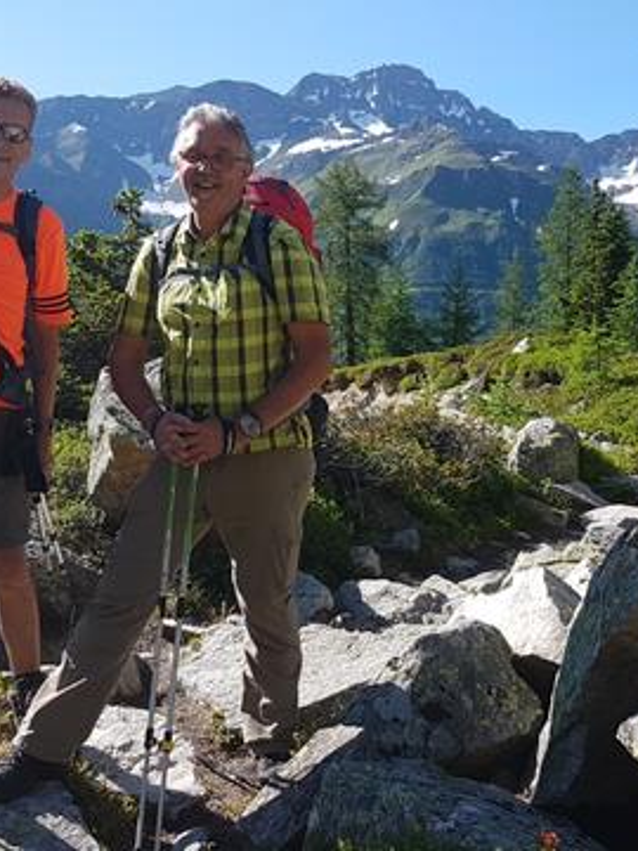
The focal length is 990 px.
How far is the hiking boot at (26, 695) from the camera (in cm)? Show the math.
Opposite edges: (44, 671), (17, 720)
Physical size ≈ 31.8 cm
Apparent size = √((44 − 17)² + (720 − 671)²) = 56 px
Depth = focal length × physical size / apparent size = 990 × 31.8 / 56 = 562.2 cm
